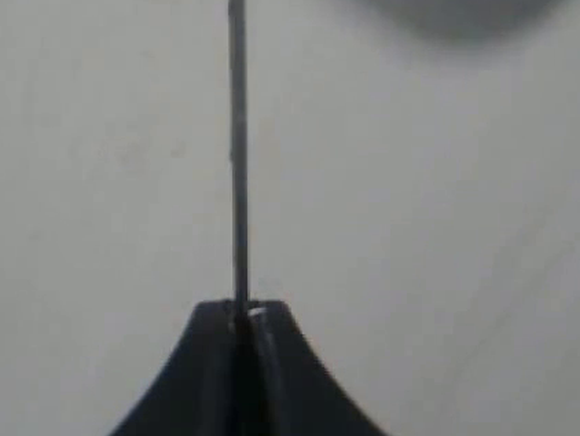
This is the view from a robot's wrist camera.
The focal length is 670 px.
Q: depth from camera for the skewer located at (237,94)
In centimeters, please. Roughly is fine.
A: About 20cm
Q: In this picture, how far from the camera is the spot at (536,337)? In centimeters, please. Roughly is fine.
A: About 21cm
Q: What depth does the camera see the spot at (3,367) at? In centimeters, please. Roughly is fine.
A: About 23cm
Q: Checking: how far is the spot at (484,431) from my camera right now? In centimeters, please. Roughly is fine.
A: About 22cm
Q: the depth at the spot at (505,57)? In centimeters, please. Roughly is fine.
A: About 19cm
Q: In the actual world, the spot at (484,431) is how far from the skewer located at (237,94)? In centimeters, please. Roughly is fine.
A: About 13cm
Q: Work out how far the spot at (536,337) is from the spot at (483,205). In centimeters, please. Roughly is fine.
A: About 4cm
